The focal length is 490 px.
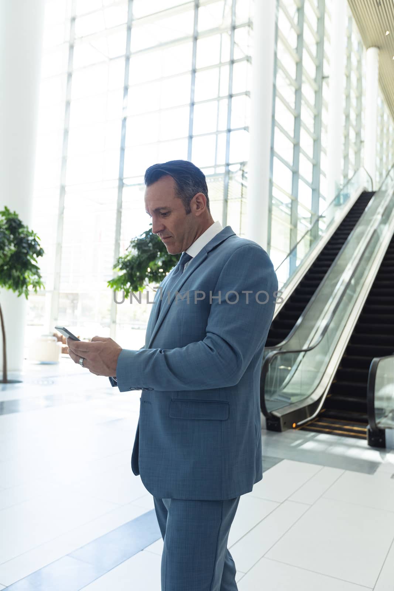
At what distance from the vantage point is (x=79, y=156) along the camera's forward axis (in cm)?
1830

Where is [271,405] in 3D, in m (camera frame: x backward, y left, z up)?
(-6.99, -1.06, -1.56)

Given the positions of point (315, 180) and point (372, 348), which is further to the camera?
point (315, 180)

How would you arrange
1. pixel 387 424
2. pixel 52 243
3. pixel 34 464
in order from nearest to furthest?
pixel 34 464 → pixel 387 424 → pixel 52 243

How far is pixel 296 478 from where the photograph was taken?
4.61m

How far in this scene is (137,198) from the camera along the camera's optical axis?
16734 millimetres

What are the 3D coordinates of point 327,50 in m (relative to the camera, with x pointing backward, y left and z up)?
(-21.81, -5.77, 10.86)

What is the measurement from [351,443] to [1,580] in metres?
4.62

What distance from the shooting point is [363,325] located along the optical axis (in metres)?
9.53

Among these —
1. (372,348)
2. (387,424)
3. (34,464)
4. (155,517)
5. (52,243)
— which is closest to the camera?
(155,517)

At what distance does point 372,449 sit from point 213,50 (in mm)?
14062

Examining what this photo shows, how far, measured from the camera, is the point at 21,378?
33.2ft

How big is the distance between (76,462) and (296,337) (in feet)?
15.5

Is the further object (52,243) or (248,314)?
(52,243)

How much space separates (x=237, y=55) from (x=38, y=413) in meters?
12.8

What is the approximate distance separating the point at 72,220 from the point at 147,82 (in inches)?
218

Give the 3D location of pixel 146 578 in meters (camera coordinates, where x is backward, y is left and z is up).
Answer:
(-2.61, 0.27, -1.49)

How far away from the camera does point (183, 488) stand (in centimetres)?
132

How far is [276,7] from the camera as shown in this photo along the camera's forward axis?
43.4ft

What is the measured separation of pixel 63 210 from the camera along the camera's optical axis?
18219 mm

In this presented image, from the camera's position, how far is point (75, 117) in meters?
18.7

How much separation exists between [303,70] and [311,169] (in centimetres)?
366

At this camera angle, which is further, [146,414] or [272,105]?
[272,105]
